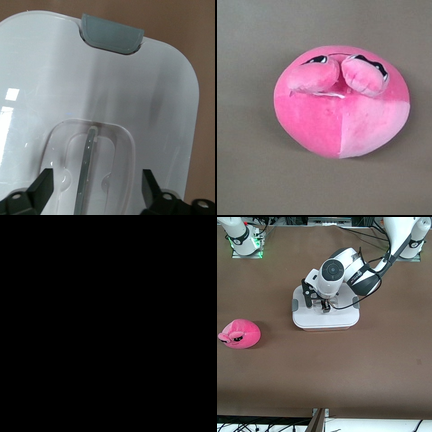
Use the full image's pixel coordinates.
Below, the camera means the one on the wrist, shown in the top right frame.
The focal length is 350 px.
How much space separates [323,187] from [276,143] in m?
0.10

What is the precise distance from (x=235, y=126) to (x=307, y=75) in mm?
252

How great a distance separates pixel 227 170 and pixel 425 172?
32.6cm

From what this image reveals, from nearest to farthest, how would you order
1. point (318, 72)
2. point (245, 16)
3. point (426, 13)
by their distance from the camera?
point (318, 72), point (426, 13), point (245, 16)

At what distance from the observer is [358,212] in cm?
57.6

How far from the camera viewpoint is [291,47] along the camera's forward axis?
0.56 metres

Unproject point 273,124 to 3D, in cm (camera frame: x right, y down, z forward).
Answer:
(-8.1, 2.9, 58.0)

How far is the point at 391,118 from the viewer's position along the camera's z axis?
1.489 ft

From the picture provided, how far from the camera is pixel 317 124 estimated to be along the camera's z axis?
44.2cm

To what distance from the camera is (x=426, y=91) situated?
1.778 feet

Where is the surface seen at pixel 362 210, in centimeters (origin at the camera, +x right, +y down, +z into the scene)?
(6.3, 17.3, 57.5)

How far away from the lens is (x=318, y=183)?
580mm

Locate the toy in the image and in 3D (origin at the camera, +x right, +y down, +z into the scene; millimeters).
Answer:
(341,102), at (22, -6, 422)

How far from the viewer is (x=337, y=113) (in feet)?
1.40

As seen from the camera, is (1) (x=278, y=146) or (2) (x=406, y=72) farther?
(1) (x=278, y=146)

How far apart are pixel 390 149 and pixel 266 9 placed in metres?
0.29

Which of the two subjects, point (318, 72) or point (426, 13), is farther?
point (426, 13)

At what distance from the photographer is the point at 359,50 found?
1.708 ft
